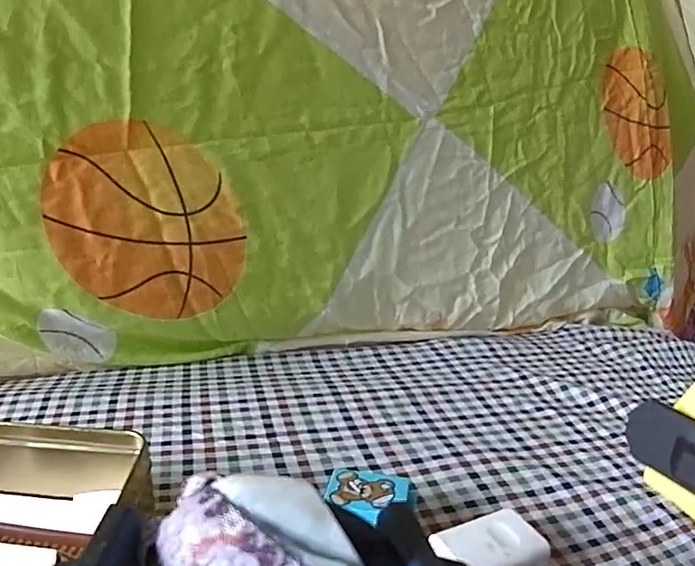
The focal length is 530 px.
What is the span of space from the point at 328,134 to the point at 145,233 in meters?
0.163

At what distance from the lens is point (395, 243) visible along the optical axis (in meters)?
0.459

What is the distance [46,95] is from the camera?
0.319 m

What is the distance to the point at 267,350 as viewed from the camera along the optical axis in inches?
17.66

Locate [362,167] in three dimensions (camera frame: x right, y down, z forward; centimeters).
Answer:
(1.4, -9.6, 43.0)

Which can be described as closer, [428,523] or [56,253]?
[428,523]

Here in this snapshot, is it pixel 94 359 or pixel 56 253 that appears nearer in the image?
pixel 56 253

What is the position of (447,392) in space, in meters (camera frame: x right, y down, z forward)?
(0.080, 0.084, 0.404)

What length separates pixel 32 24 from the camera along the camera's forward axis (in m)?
0.301

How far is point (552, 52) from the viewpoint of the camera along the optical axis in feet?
1.580

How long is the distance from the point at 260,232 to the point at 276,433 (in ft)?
0.524

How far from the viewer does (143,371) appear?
0.421 meters

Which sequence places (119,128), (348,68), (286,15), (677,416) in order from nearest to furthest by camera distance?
1. (677,416)
2. (119,128)
3. (286,15)
4. (348,68)

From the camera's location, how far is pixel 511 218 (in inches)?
19.69

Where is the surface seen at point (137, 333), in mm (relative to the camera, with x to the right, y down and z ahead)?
(-169, 38, 400)

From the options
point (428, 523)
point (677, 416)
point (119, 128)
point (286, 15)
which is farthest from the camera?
point (286, 15)

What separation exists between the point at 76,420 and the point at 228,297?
0.500 ft

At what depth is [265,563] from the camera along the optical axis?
0.080 meters

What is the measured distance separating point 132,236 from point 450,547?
30.3 centimetres

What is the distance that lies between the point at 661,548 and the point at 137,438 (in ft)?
0.937

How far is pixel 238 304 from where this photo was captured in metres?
0.417

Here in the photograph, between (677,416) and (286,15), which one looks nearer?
(677,416)

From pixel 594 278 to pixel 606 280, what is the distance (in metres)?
0.021
